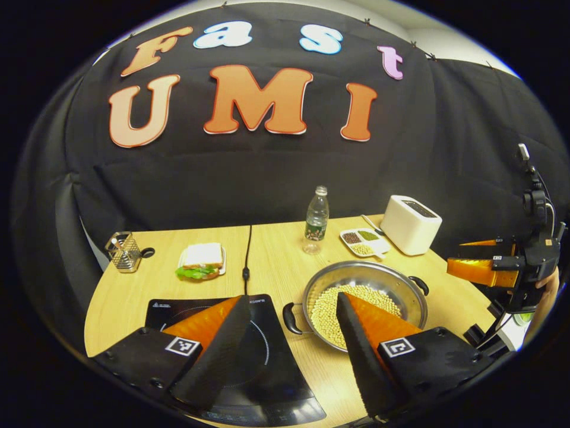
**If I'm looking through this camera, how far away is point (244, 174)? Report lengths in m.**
Its depth is about 0.654 metres.

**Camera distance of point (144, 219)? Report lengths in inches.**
About 26.3 inches.

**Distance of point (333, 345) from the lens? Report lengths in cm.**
Close to 20.8 centimetres.

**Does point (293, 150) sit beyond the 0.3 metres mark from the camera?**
yep

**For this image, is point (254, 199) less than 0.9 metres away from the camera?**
yep

